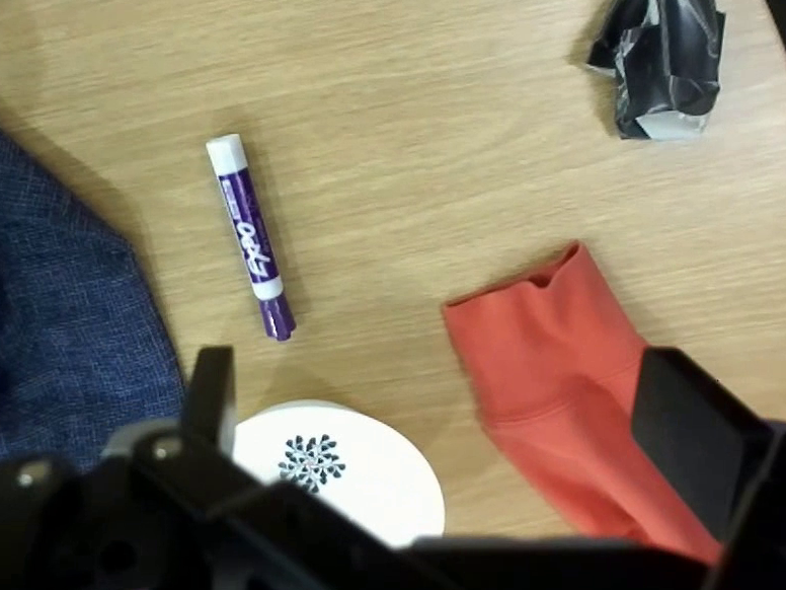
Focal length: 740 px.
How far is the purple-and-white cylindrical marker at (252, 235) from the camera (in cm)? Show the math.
Actual size ≈ 12.0 cm
Edges: (221, 136), (286, 338)
Apparent size = √((286 - 221)² + (338 - 136)²) = 212 px
Distance from the camera = focal length · actual size / apparent size = 740 · 12.0 / 212 = 41.9 cm
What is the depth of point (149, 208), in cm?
41.9
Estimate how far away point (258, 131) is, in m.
0.403
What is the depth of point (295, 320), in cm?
44.1
